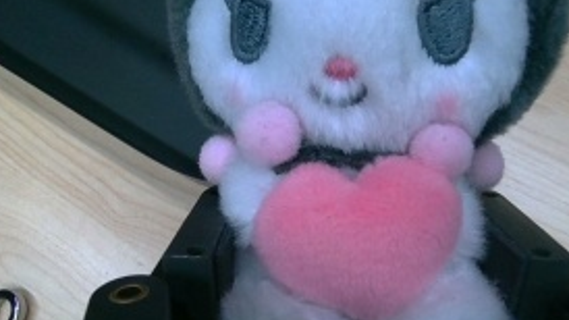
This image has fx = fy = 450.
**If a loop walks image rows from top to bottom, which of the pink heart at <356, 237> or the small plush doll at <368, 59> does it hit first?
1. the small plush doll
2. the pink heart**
1

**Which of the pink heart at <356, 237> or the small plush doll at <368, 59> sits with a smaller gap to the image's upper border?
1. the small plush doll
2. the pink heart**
1

